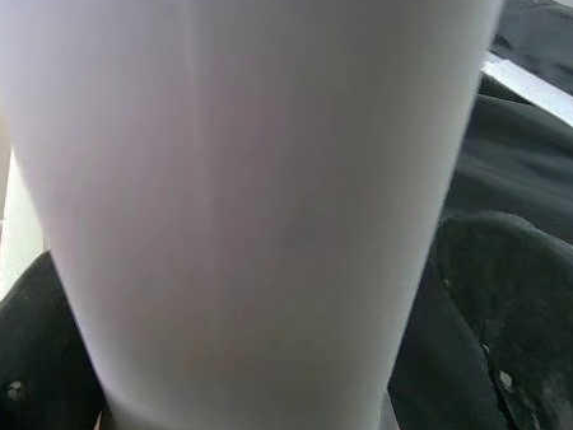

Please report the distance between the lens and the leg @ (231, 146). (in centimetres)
4.6
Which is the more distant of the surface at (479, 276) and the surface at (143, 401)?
surface at (479, 276)
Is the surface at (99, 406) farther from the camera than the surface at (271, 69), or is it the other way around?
surface at (99, 406)
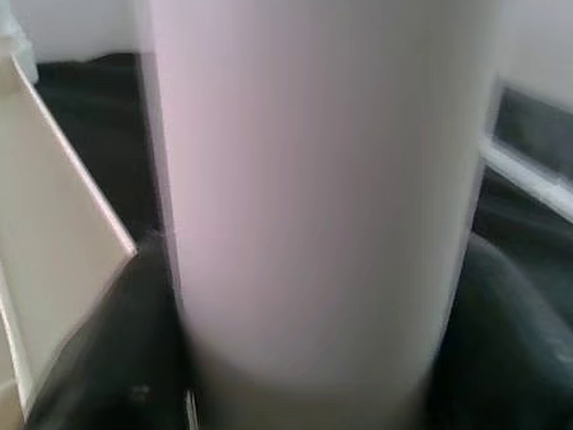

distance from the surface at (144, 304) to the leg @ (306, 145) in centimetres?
3.0
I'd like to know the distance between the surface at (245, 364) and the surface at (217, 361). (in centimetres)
0.4
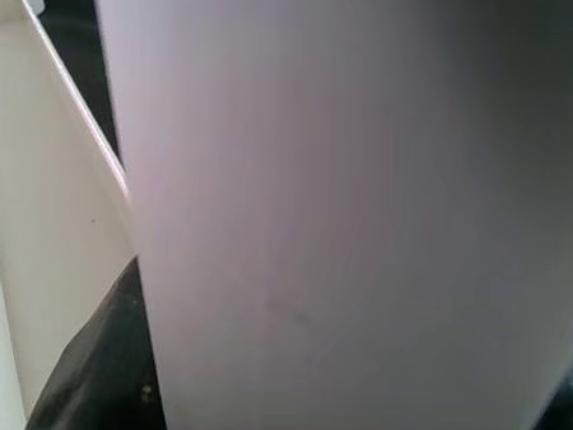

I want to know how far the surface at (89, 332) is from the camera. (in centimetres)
6.5
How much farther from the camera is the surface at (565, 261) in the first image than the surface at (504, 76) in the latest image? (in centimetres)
2.5
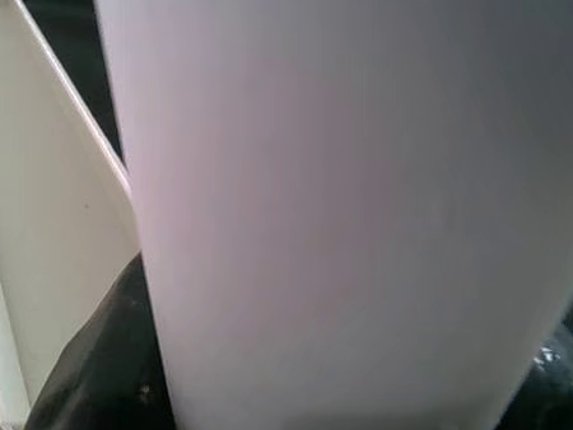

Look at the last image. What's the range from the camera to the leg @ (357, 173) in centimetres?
5.0
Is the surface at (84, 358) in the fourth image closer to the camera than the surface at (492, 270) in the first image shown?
yes
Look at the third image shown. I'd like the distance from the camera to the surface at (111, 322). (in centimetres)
6.4
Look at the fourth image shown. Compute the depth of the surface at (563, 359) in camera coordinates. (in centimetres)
6.2
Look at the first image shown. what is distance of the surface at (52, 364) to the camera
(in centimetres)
6.0
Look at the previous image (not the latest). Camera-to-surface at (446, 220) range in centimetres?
5.3
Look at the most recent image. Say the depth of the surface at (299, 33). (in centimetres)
4.5
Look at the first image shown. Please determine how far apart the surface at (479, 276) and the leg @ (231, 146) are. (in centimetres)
5.6
